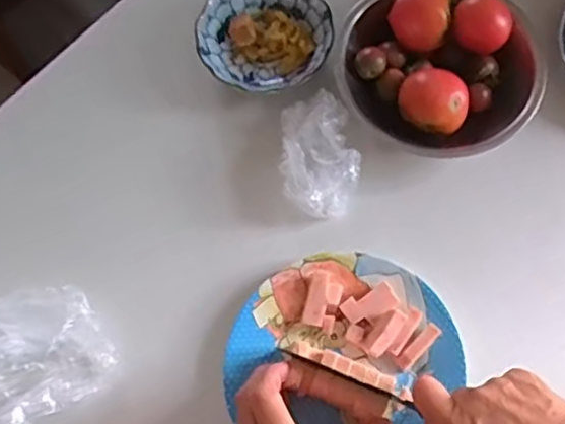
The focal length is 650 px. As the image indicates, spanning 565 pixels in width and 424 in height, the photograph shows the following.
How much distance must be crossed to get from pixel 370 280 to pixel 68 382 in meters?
0.252

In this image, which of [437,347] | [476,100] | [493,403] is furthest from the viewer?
[476,100]

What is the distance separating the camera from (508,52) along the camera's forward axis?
1.927ft

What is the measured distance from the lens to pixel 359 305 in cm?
53.1

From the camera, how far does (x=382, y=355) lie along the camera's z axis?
0.528 metres

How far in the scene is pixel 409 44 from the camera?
58.8 centimetres

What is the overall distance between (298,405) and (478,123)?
0.984 feet

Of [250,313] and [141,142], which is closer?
[250,313]

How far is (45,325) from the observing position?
1.755 feet

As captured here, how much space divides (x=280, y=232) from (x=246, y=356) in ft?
0.370

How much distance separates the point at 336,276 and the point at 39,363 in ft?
0.781

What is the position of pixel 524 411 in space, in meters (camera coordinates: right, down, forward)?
(0.162, 0.133, 0.422)

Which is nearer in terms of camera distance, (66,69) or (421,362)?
(421,362)

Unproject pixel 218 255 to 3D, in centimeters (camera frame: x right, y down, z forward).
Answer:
(-5.7, 3.8, 58.5)

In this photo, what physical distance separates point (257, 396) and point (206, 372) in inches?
3.81

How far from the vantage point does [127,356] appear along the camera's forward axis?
549mm

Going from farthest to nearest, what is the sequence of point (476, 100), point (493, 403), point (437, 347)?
1. point (476, 100)
2. point (437, 347)
3. point (493, 403)

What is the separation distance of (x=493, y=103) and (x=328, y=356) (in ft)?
0.917

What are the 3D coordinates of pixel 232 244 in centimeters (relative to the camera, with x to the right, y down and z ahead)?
(-4.4, 3.0, 58.6)

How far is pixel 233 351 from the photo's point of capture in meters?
0.533

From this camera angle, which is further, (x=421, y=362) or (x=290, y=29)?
(x=290, y=29)

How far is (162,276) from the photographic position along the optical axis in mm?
583

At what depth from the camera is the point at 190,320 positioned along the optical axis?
1.845 feet
